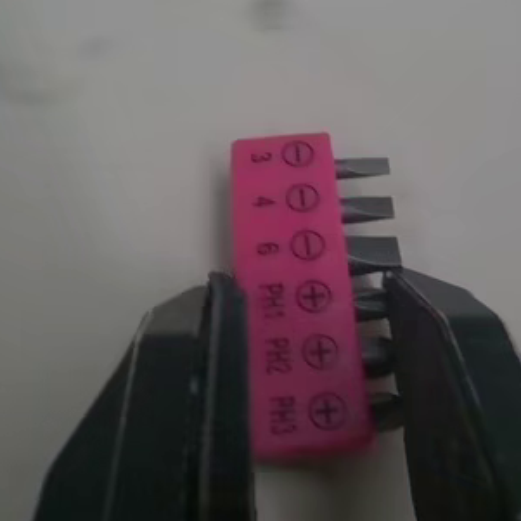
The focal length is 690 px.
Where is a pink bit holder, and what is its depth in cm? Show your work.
Position in the image: (293, 213)
Opposite edges: (280, 135), (314, 457)
Size in the image = sqrt((314 - 280)^2 + (457 - 135)^2) = 324 px
Physical size: about 4.8 cm
Depth = focal length * physical size / size in the image = 690 * 4.8 / 324 = 10.2 cm
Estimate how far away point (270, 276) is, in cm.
9.8
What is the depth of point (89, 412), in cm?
6.5
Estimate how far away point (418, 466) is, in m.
0.079
